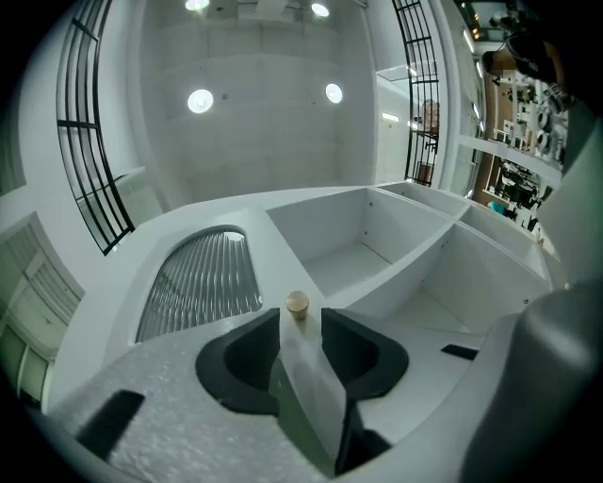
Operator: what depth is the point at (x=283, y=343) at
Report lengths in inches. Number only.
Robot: 4.1
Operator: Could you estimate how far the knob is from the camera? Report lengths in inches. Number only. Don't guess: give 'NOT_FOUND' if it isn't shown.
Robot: 4.5
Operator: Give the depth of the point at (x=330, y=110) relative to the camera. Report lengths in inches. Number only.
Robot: 115.6
